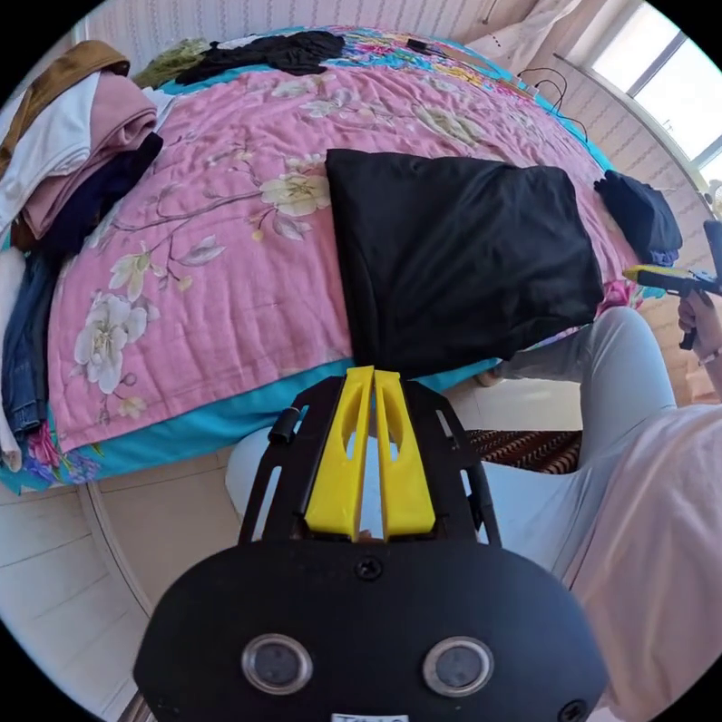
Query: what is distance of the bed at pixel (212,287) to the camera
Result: 0.250 meters
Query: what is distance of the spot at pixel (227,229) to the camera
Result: 0.264 meters
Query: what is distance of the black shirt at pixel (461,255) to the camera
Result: 0.279 meters
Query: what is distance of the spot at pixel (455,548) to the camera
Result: 0.046 meters
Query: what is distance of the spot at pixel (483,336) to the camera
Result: 0.285 meters
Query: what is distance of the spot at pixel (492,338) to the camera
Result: 0.287 meters
